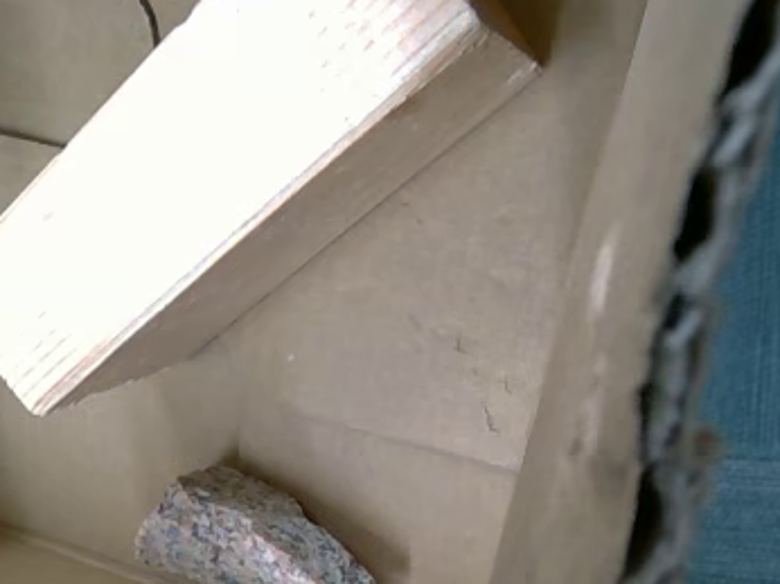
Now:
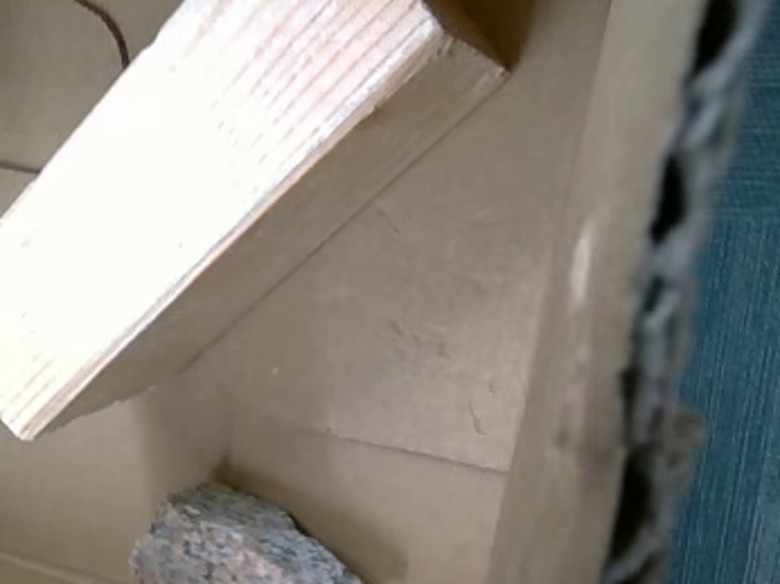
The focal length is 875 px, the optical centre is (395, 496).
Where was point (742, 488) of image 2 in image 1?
out of view
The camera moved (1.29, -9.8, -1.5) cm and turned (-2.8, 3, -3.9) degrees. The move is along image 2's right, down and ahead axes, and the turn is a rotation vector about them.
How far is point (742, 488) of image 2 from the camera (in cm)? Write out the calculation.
In image 1: out of view, so can't triangulate
Depth by eye ≈ 23.8 cm
